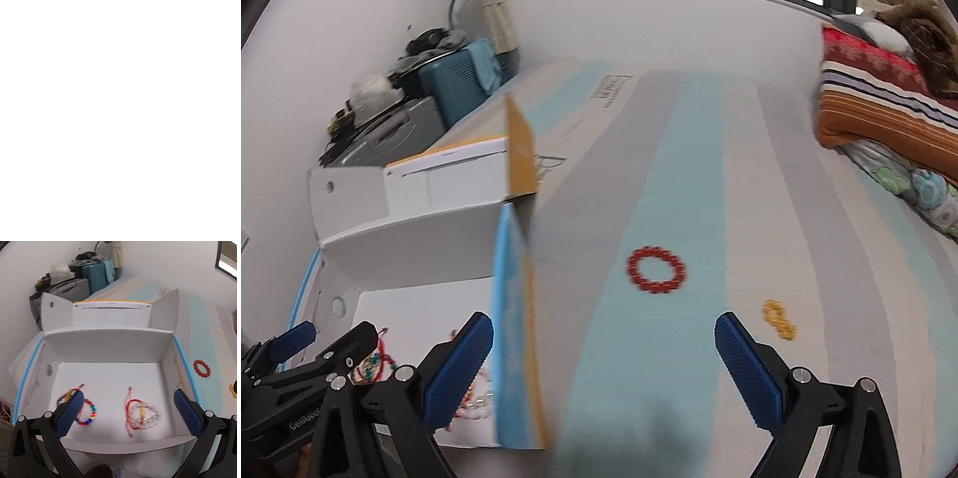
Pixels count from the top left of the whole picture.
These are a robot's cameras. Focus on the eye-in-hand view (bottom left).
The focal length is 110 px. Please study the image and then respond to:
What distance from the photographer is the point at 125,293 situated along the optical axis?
29.59 inches

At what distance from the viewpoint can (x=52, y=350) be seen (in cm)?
28.8

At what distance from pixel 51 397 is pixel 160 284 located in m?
1.202

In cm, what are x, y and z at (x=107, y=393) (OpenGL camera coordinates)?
(-3.0, -8.6, -27.8)

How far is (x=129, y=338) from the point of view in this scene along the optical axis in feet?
0.864

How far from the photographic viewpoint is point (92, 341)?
10.74 inches

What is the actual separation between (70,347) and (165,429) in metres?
0.320

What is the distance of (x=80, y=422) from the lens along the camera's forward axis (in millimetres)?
229

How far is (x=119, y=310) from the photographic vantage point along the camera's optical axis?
443 mm

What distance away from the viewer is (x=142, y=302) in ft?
1.433

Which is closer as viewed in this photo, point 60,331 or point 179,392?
point 179,392

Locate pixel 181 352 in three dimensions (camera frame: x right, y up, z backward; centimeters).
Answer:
(13.2, 1.4, -20.8)

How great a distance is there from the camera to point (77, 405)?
9.6 centimetres

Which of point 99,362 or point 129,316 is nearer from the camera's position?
point 99,362

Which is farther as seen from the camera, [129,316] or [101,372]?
[129,316]

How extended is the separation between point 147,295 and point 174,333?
2.127 feet

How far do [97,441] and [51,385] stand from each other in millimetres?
198
